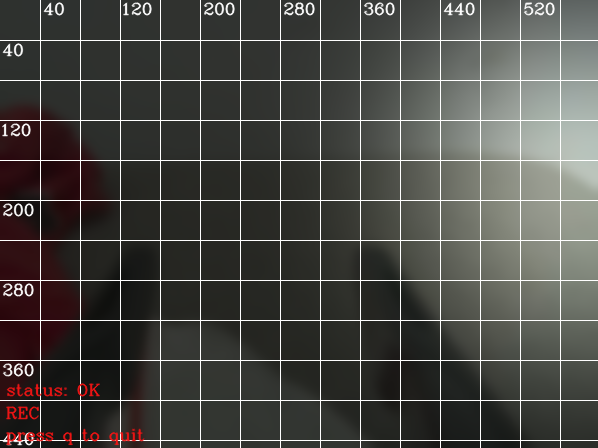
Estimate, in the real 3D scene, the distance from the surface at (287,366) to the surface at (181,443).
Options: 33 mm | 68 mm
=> 68 mm
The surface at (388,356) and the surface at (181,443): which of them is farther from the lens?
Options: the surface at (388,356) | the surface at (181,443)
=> the surface at (181,443)
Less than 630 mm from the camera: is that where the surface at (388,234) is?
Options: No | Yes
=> Yes
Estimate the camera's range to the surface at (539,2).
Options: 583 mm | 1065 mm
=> 583 mm
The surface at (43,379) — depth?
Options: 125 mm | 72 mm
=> 72 mm
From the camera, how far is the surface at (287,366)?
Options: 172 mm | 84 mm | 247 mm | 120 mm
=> 247 mm
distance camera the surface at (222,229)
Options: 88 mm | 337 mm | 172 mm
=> 337 mm
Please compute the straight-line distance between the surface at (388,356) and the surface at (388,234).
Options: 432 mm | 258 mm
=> 258 mm
